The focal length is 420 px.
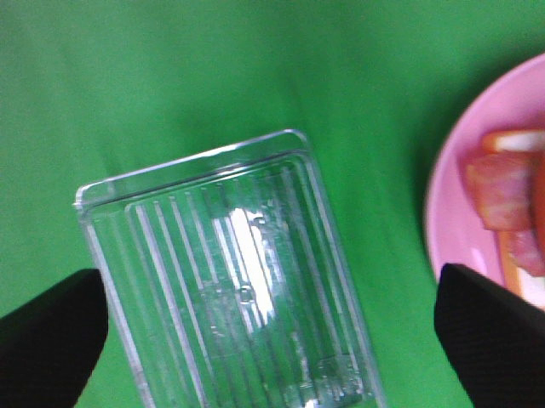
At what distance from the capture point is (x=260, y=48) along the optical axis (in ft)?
0.882

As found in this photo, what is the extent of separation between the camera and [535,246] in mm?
250

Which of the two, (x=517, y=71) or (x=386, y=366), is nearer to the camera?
(x=517, y=71)

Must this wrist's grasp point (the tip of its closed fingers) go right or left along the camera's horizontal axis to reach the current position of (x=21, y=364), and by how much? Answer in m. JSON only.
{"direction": "left", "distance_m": 0.048}

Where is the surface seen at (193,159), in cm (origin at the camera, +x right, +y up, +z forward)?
(-5.1, 1.7, 27.6)

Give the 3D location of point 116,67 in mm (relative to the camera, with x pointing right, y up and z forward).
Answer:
(-99, 76, 271)

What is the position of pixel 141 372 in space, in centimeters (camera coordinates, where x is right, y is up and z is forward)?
(-8.8, -12.8, 29.0)

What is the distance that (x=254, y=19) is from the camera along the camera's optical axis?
267 millimetres

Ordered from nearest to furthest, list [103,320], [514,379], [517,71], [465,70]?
[514,379], [103,320], [517,71], [465,70]

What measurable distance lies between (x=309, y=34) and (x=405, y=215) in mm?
133

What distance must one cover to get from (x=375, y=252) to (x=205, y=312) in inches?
4.77

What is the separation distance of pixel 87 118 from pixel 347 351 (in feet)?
0.761

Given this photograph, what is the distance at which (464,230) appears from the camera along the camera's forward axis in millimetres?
271

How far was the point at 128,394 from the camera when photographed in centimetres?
29.2

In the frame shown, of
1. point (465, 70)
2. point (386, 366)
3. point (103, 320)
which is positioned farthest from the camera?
point (386, 366)

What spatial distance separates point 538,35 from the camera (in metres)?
0.266

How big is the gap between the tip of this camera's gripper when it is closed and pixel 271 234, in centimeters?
16.0

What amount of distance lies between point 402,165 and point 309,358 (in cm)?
14.5

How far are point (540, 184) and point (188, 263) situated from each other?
0.220 m

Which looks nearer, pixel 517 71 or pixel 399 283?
pixel 517 71

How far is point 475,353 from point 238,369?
21.8cm

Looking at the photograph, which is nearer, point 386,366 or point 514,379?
point 514,379

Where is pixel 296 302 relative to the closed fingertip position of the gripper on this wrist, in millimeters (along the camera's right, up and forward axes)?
(18, -47, 164)

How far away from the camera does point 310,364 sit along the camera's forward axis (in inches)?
11.36

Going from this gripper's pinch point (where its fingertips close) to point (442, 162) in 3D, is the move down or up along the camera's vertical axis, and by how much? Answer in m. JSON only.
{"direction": "up", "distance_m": 0.045}

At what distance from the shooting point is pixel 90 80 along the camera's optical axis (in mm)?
272

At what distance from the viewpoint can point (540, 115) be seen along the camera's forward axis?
0.263 meters
